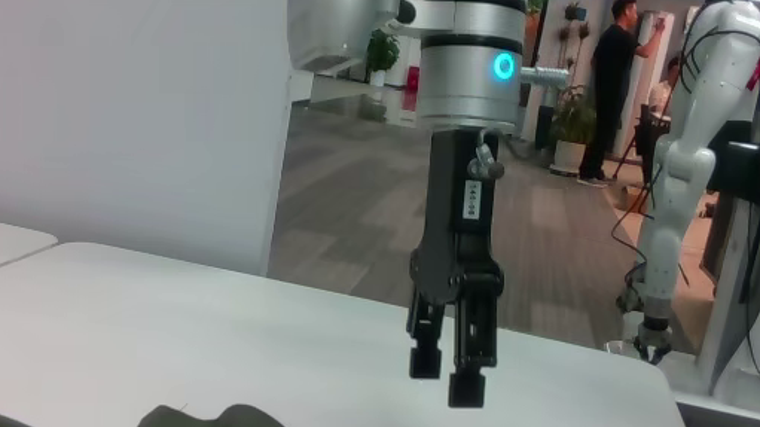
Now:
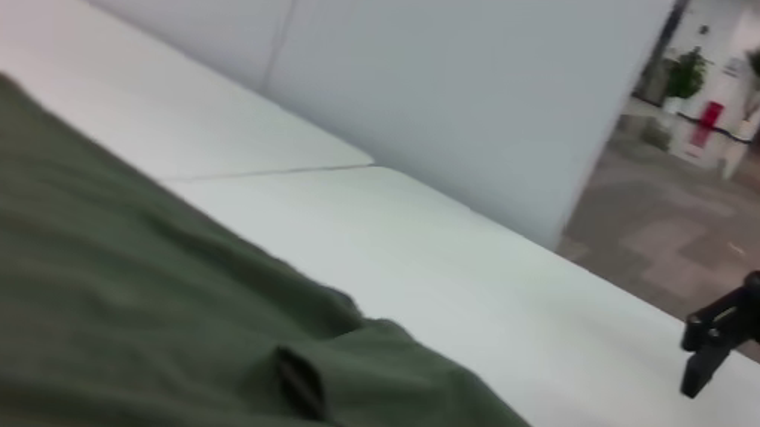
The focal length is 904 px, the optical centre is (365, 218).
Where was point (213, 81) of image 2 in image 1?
out of view
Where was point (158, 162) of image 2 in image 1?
out of view
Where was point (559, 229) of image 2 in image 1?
[267, 247]
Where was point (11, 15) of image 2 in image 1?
out of view
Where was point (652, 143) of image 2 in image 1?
[369, 118]
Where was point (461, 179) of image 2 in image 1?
[158, 229]
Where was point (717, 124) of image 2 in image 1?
[419, 86]
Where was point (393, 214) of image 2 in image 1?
[85, 293]
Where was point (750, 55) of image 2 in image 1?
hidden
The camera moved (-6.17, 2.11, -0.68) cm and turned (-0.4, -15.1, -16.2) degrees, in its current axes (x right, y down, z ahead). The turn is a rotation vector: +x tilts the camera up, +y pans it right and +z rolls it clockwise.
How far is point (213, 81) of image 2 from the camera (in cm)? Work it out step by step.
Match in image 1: out of view, so can't triangulate
Depth by eye ≈ 101.5 cm
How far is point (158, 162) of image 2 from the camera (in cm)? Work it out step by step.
Match in image 1: out of view, so can't triangulate
Depth by eye ≈ 68.8 cm
